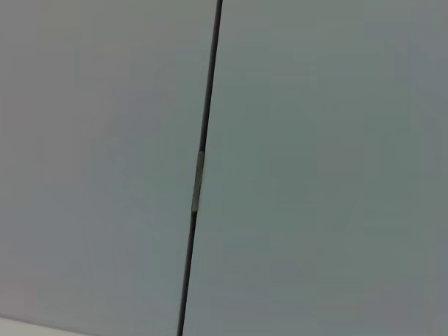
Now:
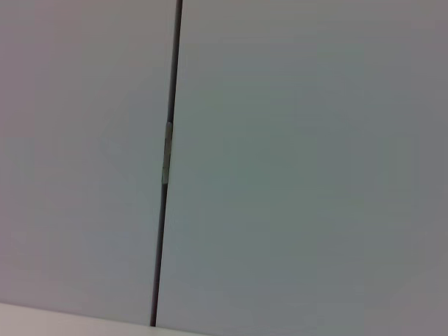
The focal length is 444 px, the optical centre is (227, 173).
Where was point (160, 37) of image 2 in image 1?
[195, 69]
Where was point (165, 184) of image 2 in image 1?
[194, 211]
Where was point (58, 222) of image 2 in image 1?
[87, 246]
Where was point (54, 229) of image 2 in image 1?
[83, 253]
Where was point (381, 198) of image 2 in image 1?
[413, 233]
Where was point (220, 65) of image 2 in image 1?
[253, 96]
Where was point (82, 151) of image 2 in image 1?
[114, 178]
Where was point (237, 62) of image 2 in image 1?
[270, 95]
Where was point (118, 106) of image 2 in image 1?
[152, 134]
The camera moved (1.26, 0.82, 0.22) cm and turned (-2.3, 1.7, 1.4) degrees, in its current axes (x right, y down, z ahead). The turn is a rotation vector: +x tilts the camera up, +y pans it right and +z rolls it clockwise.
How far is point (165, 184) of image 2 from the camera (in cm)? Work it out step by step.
In image 1: (194, 211)
Lens distortion: small
With the camera's turn undone = (194, 211) rotated by (2.3, -1.7, -1.4) degrees = (182, 194)
Parallax in x = 182 − 165 = 17 px
Pixels from centre = 182 − 227 = -45 px
Depth = (focal length × move right − pixels from centre × move ahead) ÷ parallax = (444 × 1.26 − (-45) × 0.22) ÷ 17 = (559.44 − (-9.9)) ÷ 17 = 569.34 ÷ 17 = 33.5 cm
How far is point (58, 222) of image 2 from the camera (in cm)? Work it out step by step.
In image 1: (87, 246)
Lens distortion: small
With the camera's turn undone = (87, 246) rotated by (2.3, -1.7, -1.4) degrees = (75, 232)
Parallax in x = 75 − 58 = 17 px
Pixels from centre = 75 − 227 = -152 px
Depth = (focal length × move right − pixels from centre × move ahead) ÷ parallax = (444 × 1.26 − (-152) × 0.22) ÷ 17 = (559.44 − (-33.44)) ÷ 17 = 592.88 ÷ 17 = 34.9 cm
